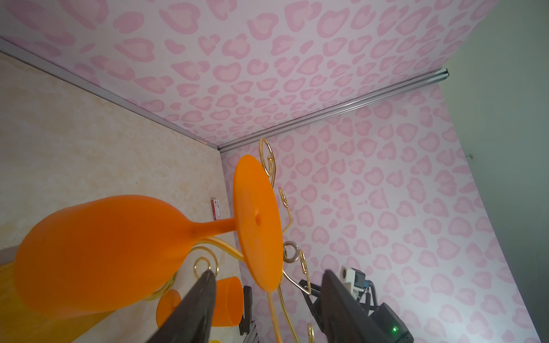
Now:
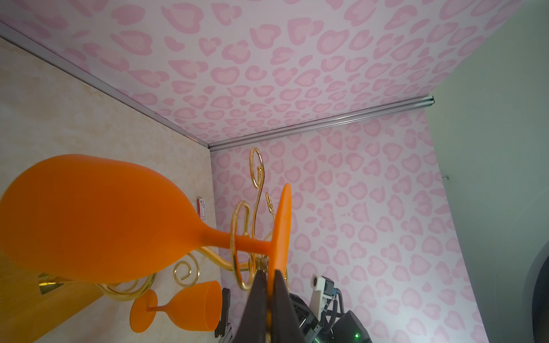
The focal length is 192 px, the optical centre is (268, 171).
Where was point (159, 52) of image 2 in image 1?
[162, 56]
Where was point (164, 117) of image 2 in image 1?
[173, 122]
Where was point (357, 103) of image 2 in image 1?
[365, 87]
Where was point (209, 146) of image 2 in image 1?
[219, 147]
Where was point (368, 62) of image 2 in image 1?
[372, 40]
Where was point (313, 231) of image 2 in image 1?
[330, 222]
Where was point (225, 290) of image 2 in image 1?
[246, 287]
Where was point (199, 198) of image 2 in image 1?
[213, 199]
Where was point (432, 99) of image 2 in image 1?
[446, 71]
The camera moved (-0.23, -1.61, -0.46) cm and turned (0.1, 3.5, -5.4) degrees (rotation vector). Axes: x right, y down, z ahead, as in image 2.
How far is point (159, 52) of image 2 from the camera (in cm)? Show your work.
Match in image 1: (162, 56)
Lens distortion: small, but non-square pixels can throw off triangulation
Estimated depth ≈ 38.9 cm
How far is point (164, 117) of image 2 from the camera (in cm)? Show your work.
Match in image 1: (173, 122)
Lens distortion: small
Corrected for the turn = (173, 122) rotated by (-0.1, -3.5, 5.4) degrees = (163, 111)
Disparity in y = 111 − 117 = -6 px, too small to triangulate
Estimated depth ≈ 62.0 cm
